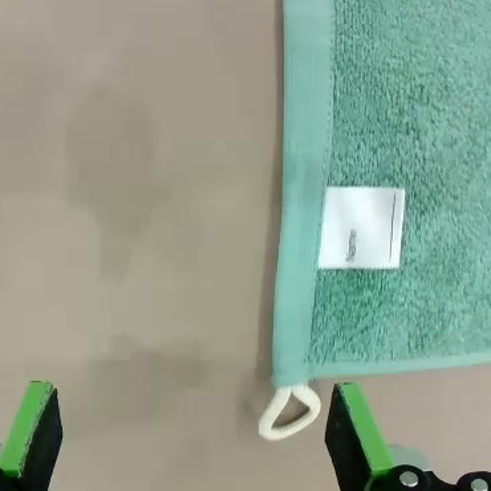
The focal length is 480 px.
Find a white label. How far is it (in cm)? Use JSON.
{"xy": [362, 227], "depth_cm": 17.6}
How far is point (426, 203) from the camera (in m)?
0.175
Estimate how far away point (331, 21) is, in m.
0.154
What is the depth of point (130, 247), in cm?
17.6
